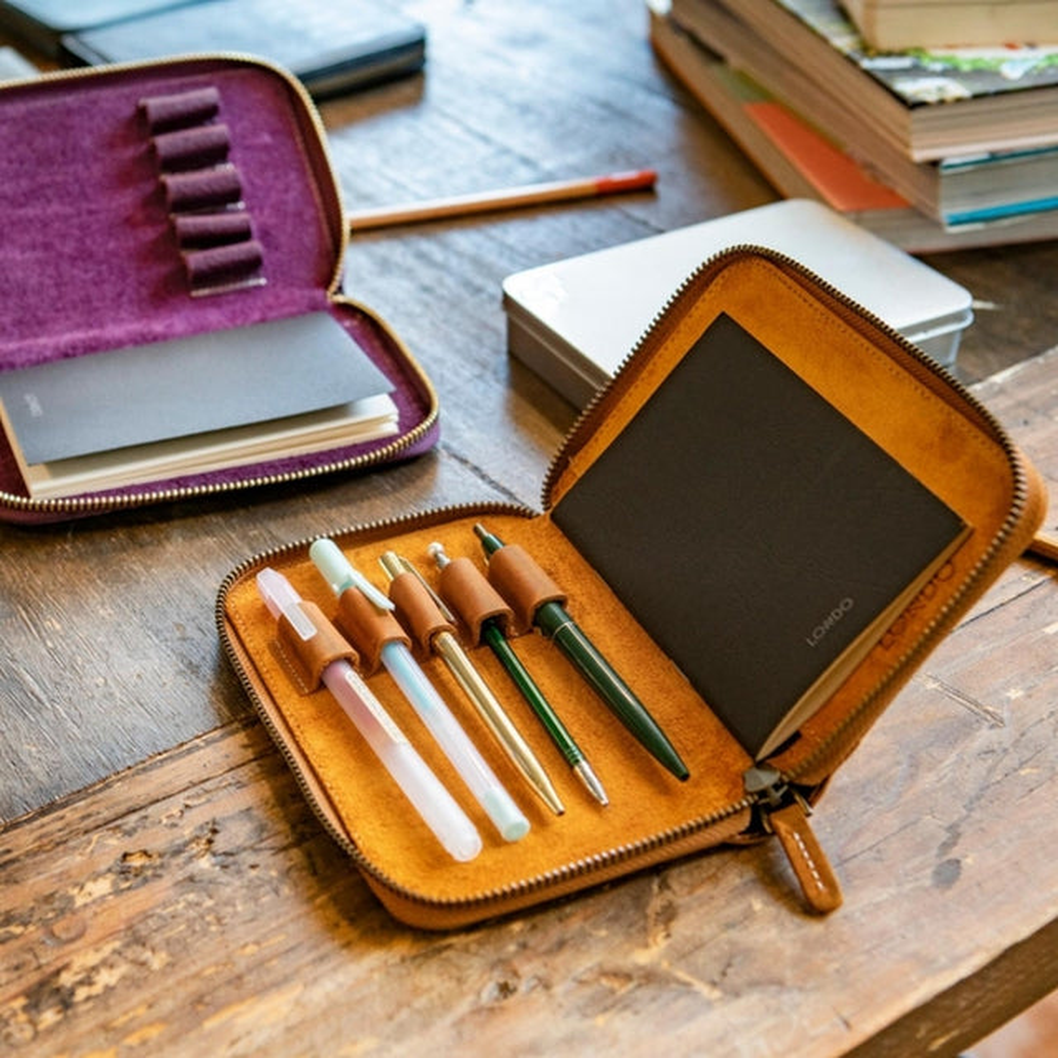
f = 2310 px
(1) Looking at the gold pen near (x=463, y=670), how wide is it, in m? Reply in plain English.
Solution: Around 0.007 metres across.
(2) What's the grasp width for the white pen near (x=376, y=728), in m? Reply in plain English.
Solution: I'd put it at 0.010 metres.
(3) How far does the camera sit from the white pen near (x=376, y=728), in m? Reply in plain English.
Solution: About 0.758 metres from the camera.
(4) From this photo, how wide is the notebook cover near (x=752, y=528), in m? Reply in plain English.
Solution: Around 0.102 metres across.
(5) Measure the width of the tan leather case near (x=686, y=718) from the image. Measure in m. Reply in plain English.
Solution: 0.166 metres
(6) Not the pixel distance, the real one: how far is the notebook cover near (x=752, y=528) from the gold pen near (x=463, y=670), in m? Reply in plain English.
Solution: Roughly 0.109 metres in a straight line.
